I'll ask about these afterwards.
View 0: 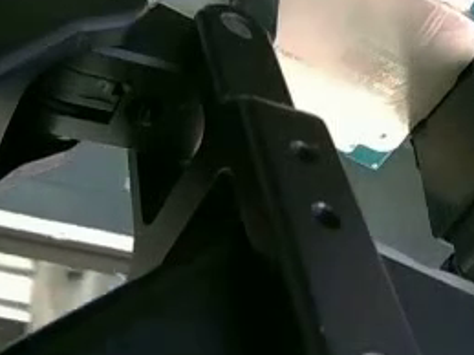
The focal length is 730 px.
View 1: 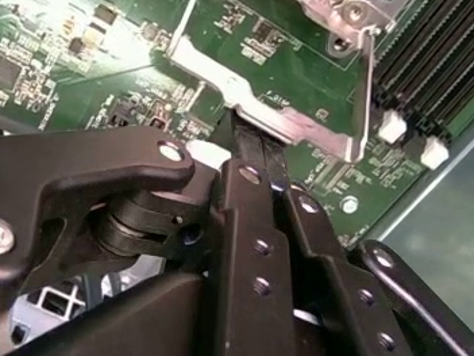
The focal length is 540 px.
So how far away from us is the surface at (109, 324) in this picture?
around 71 mm
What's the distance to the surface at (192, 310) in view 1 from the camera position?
around 82 mm
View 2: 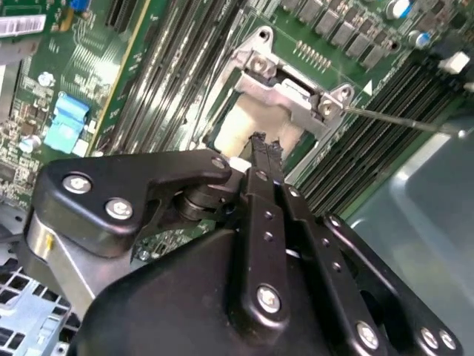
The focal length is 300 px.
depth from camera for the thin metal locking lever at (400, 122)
around 125 mm
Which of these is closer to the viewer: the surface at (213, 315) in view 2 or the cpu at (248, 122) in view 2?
the surface at (213, 315) in view 2
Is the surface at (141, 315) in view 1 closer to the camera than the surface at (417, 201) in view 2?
yes
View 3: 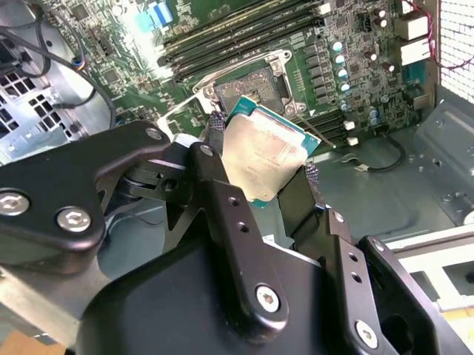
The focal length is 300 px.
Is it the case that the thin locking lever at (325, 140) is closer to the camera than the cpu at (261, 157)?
no
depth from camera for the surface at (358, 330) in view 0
around 67 mm
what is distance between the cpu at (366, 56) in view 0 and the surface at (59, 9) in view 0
around 70 mm
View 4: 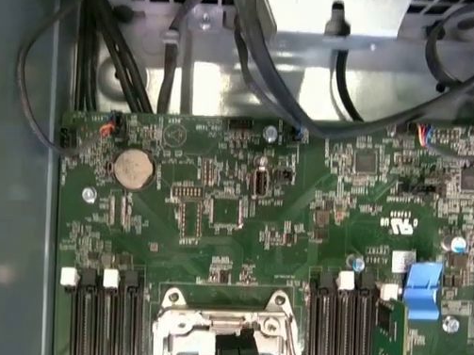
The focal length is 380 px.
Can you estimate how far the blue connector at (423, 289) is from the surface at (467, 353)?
around 44 mm
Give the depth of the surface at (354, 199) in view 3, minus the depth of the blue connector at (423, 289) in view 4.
70 mm
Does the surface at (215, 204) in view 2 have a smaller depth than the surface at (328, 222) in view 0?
no
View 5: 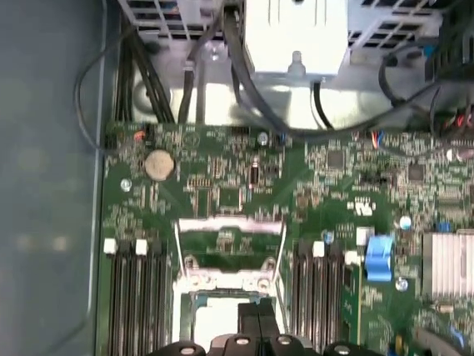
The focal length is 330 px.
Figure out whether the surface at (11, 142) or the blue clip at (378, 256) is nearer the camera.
the surface at (11, 142)
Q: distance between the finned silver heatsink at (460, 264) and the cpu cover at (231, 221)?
around 158 mm
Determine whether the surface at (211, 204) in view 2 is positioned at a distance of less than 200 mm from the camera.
yes
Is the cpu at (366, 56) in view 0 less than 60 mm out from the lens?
no
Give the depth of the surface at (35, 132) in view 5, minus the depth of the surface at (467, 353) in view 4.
-50 mm
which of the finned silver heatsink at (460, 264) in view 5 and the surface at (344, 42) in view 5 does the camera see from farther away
the finned silver heatsink at (460, 264) in view 5
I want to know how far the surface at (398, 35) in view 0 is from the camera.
around 140 mm
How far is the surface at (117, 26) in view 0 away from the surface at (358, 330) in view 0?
around 55 mm
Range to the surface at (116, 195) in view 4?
around 194 mm
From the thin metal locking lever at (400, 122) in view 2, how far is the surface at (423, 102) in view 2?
around 57 mm
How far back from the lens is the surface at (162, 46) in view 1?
around 193 mm
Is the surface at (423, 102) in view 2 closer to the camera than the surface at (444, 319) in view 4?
yes
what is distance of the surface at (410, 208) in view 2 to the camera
around 173 mm
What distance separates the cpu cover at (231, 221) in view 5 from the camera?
around 224 mm
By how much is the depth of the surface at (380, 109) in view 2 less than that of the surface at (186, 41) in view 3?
101 mm
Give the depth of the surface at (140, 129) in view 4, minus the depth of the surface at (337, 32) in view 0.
56 mm
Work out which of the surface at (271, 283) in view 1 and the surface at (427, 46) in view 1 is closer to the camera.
the surface at (271, 283) in view 1
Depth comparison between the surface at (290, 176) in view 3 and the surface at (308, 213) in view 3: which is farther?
the surface at (290, 176) in view 3
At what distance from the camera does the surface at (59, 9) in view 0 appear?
around 94 mm
